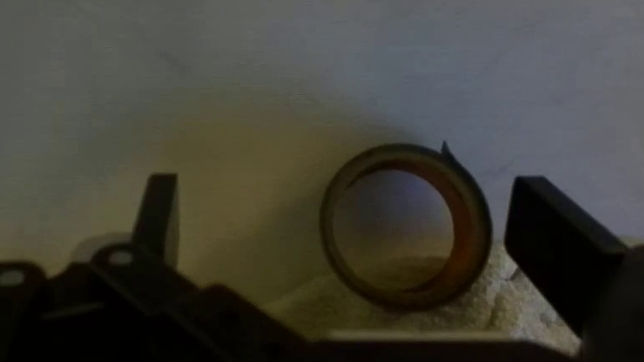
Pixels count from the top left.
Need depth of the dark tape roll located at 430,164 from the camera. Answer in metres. 0.194
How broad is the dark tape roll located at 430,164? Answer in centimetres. 5.3
